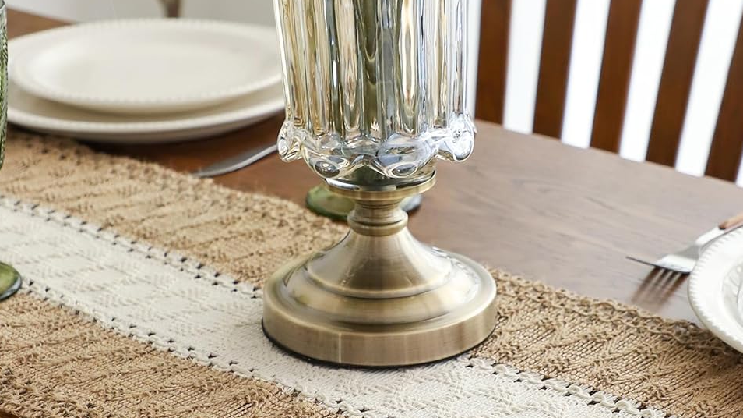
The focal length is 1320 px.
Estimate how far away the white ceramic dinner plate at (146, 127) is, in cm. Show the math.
Edge pixels: (8, 109), (280, 115)
Physical size across the line of sight ≈ 25.9 cm
Size in the image = √((280 − 8)² + (115 − 109)²) = 272 px
Distance = focal length × physical size ÷ size in the image = 1320 × 25.9 ÷ 272 = 125.7 cm
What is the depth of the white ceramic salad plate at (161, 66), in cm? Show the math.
Edge pixels: (9, 66), (281, 66)
Physical size across the line of sight ≈ 28.9 cm
Size in the image = 281 − 9 = 272 px
Distance = focal length × physical size ÷ size in the image = 1320 × 28.9 ÷ 272 = 140.2 cm
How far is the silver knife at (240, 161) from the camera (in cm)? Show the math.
Edge pixels: (196, 177), (277, 147)
Physical size across the line of sight ≈ 8.0 cm
Size in the image = √((277 − 196)² + (177 − 147)²) = 86 px
Distance = focal length × physical size ÷ size in the image = 1320 × 8.0 ÷ 86 = 122.8 cm
